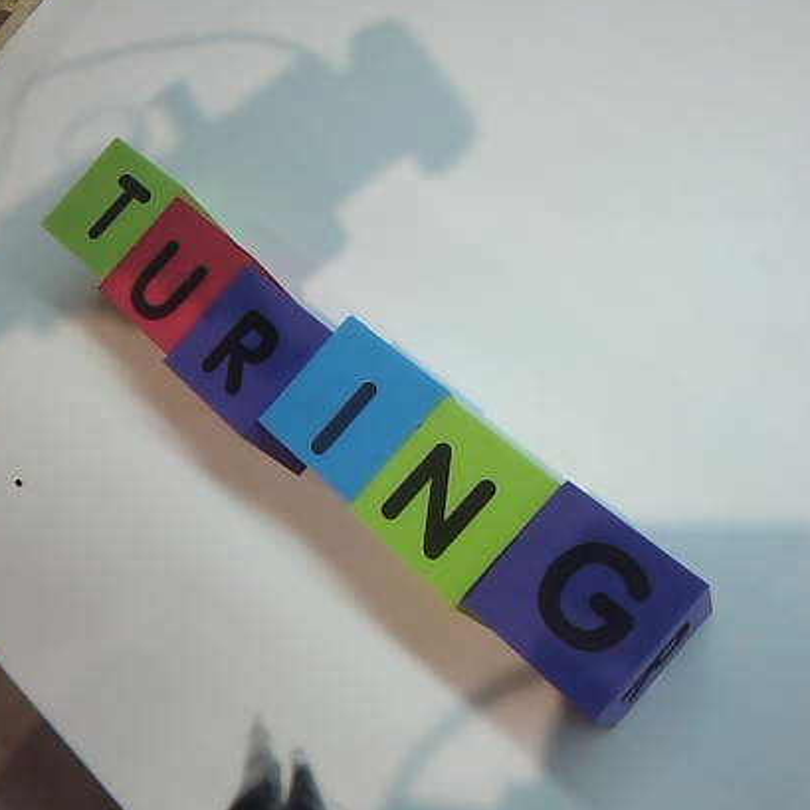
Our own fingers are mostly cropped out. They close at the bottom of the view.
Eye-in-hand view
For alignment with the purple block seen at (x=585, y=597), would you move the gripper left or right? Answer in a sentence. The purple block seen at (x=585, y=597) is positioned to the gripper's right.
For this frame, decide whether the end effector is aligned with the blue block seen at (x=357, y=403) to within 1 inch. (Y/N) N
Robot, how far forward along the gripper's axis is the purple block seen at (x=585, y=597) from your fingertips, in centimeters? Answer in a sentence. The gripper's remaining advance to be level with the purple block seen at (x=585, y=597) is 13.7 centimeters.
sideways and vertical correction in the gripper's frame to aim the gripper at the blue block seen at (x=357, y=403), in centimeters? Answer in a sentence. To line the gripper up with the blue block seen at (x=357, y=403) in its own frame, it should move 0.2 centimeters to the right and 7.2 centimeters down.
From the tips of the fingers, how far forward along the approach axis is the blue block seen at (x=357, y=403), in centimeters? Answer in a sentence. The blue block seen at (x=357, y=403) lies ahead of the gripper tips, along the gripper axis, by 20.6 centimeters.
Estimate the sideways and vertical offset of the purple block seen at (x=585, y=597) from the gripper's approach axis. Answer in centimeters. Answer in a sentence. The sideways and vertical offset from the gripper's axis to the purple block seen at (x=585, y=597) is 7.0 centimeters to the right and 9.6 centimeters down.
